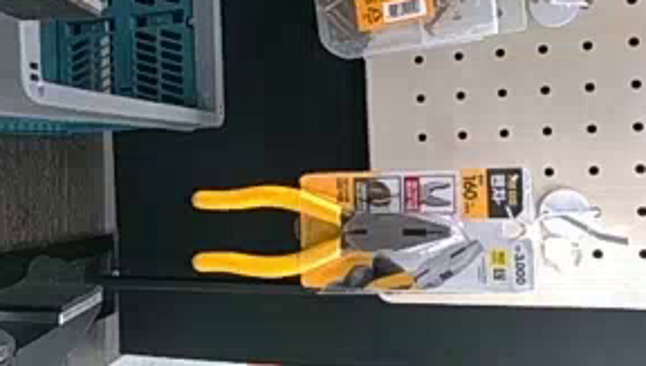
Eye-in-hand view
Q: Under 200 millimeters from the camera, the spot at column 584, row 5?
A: no
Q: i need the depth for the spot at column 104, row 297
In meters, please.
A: 0.475 meters.
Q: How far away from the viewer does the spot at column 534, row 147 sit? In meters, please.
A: About 0.343 meters.
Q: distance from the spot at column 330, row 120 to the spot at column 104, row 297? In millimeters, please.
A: About 279 millimeters apart.
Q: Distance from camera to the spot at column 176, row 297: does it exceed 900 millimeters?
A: no
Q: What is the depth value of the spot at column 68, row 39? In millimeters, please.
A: It's roughly 409 millimeters from the lens.
